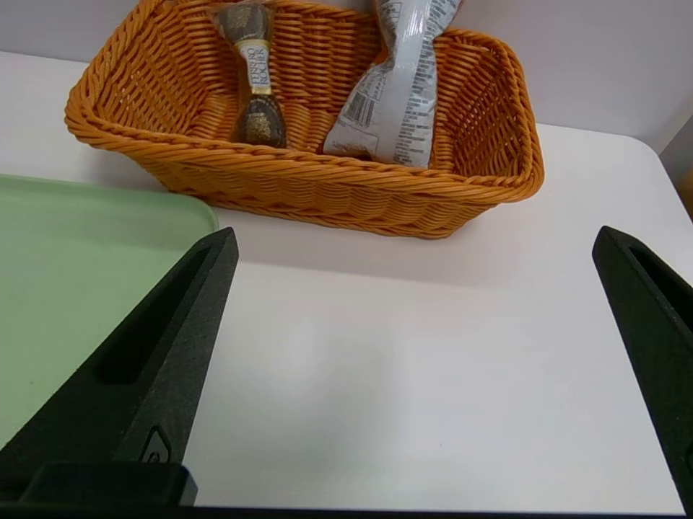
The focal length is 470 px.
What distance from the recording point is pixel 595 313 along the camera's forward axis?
0.340 m

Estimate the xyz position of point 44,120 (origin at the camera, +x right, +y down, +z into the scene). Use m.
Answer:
(-0.252, -0.117, 0.406)

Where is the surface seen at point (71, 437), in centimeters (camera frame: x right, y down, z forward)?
(-4.0, 2.6, 6.9)

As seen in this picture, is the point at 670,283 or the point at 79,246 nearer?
the point at 670,283

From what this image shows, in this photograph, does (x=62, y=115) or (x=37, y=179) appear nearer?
(x=37, y=179)

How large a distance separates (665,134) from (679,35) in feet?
0.384

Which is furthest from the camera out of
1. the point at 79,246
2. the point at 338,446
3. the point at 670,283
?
the point at 79,246

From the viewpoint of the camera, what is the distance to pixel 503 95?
363 mm

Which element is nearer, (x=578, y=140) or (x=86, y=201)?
(x=86, y=201)

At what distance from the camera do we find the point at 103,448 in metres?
0.067

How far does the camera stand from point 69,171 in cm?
37.4

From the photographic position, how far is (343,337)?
30.7cm

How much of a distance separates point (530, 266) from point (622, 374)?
0.101 metres

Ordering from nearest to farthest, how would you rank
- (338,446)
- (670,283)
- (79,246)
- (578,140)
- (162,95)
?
(670,283) → (338,446) → (79,246) → (162,95) → (578,140)

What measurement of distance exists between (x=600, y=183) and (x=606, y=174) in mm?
19

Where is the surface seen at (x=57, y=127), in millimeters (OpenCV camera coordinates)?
(-239, -110, 402)

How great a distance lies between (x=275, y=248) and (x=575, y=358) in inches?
8.90

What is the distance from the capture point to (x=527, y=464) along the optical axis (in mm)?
265

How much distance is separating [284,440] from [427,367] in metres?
0.099

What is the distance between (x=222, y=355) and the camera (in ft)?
0.957

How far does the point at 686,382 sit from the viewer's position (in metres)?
0.081

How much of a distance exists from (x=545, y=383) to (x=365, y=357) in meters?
0.120

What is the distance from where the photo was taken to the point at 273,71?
0.420m
